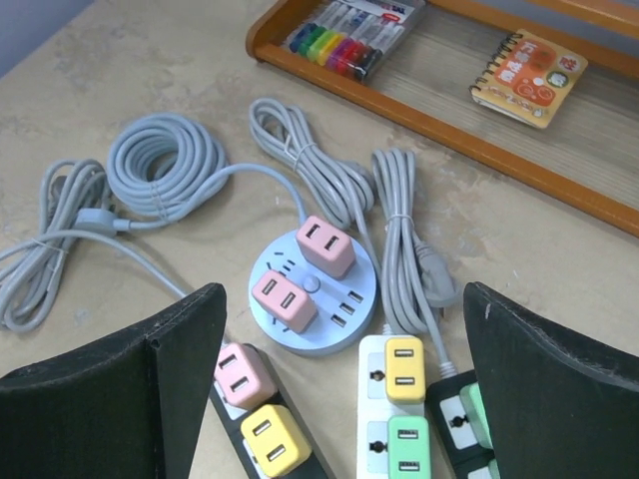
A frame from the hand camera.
How wide does the yellow plug at pixel (403, 348) measure in millimeters? Answer: Around 24 mm, I'd say.
What's the distance from my viewpoint to the yellow plug at pixel (403, 348) in millimeters? Answer: Approximately 289 mm.
What is the maximum extent of the yellow plug at pixel (403, 348) in millimeters? Answer: My estimate is 42 mm.
